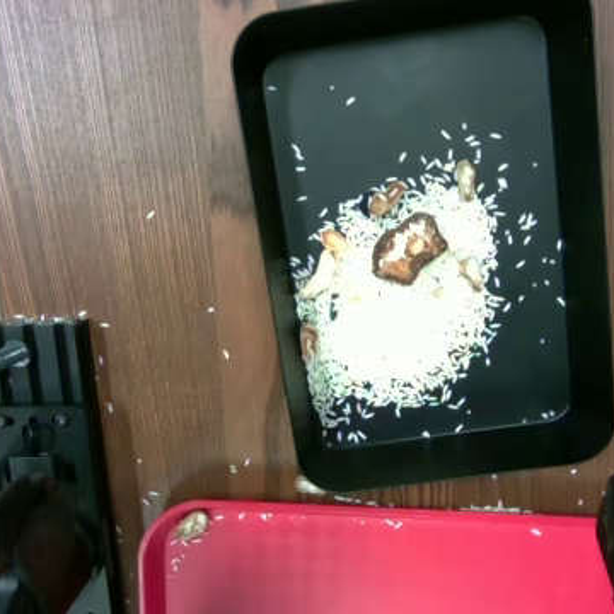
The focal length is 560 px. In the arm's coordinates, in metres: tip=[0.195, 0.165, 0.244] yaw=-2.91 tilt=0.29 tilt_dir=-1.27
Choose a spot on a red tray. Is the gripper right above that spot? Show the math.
Red tray: pixel (318, 560)
Going straight down, the gripper lands at: (341, 296)
Gap right in the image ≈ -0.015 m
Gap up in the image ≈ -0.184 m
Image right, in the arm's axes = (cos(yaw), sin(yaw)) = (cos(-2.91), sin(-2.91)) = (-0.973, -0.230)
Image up, in the arm's axes = (-sin(yaw), cos(yaw)) = (0.230, -0.973)
Move = gap right × image right + gap up × image up = -0.015 × (-0.973, -0.230) + (-0.184) × (0.230, -0.973) = (-0.028, 0.182) m
Target = tip + move = (0.195, 0.165) + (-0.028, 0.182) = (0.167, 0.347) m
Distance to move = √((-0.028)² + 0.182²) = 0.184 m
Lined up (within 0.02 m)? 0.184 ≥ 0.02, so no
